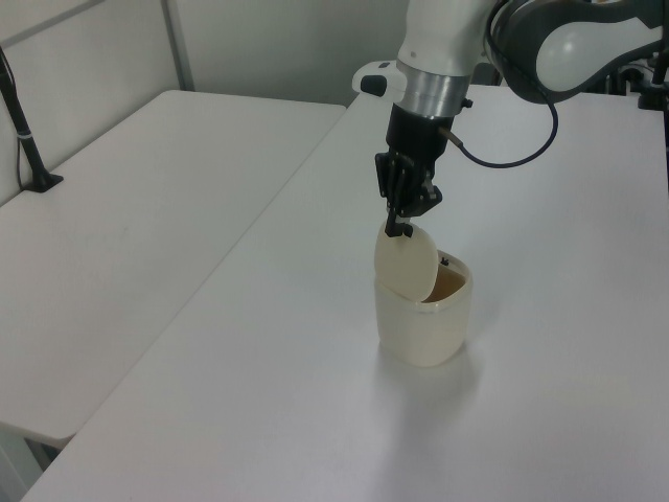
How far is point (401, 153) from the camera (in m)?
0.753
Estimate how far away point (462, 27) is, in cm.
66.3
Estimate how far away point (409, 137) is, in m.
0.740
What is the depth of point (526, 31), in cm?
60.9
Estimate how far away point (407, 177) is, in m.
0.779
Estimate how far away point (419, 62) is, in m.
0.690
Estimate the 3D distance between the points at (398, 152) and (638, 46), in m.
0.270
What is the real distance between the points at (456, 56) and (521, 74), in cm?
8.7
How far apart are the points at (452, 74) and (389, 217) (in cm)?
21.2
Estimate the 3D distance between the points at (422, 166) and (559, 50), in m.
0.210
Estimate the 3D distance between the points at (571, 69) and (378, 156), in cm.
28.7
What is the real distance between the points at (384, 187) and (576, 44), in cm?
30.7
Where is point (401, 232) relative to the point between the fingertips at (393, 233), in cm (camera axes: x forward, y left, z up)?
-1.5, -1.0, 0.1
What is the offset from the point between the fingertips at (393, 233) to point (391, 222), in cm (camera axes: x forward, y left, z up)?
-2.1, 0.5, 1.4
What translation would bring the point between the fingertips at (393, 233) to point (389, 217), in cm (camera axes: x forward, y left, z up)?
-1.8, 0.7, 2.1
